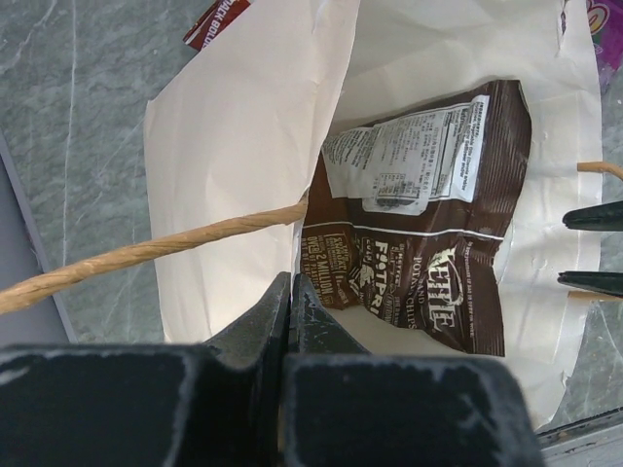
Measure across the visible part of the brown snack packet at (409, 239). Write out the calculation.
True span ~ 14.8 cm
Edges: (399, 326), (427, 104)
Span in pixels = sqrt((427 - 399)**2 + (326 - 104)**2) = 224 px
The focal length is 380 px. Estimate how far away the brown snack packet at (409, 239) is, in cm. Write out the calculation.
Distance from the camera = focal length * true span / span in pixels = 380 * 14.8 / 224 = 25.1 cm
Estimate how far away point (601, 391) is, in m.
0.448
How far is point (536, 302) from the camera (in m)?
0.228
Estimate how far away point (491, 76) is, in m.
0.219
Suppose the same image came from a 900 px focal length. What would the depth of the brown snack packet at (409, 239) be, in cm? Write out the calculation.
Distance from the camera = focal length * true span / span in pixels = 900 * 14.8 / 224 = 59.5 cm
